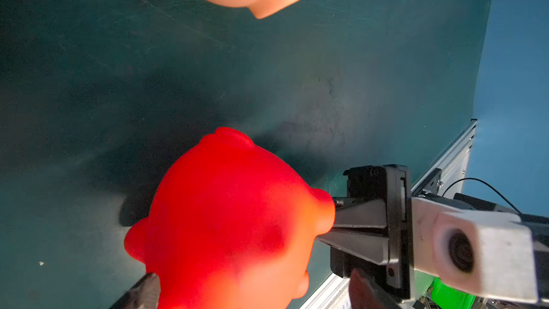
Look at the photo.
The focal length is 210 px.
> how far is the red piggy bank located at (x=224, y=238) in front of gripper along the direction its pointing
about 0.010 m
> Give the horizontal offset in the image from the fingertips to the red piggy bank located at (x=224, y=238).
0.014 m to the left
